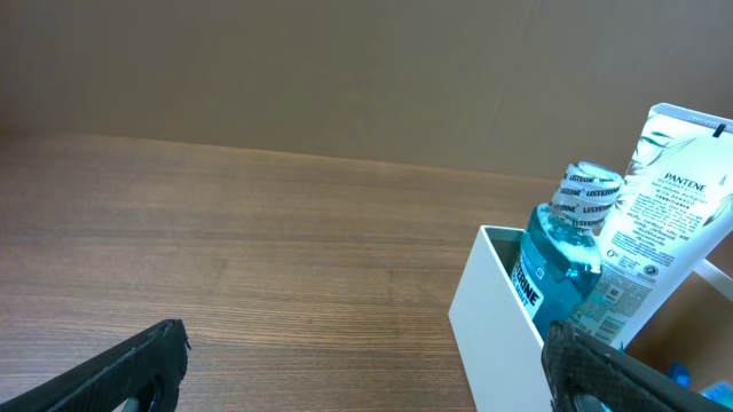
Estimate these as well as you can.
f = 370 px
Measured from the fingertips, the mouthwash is 0.178 m away.
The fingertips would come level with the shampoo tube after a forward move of 0.147 m.
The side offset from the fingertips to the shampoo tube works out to 0.203 m right.
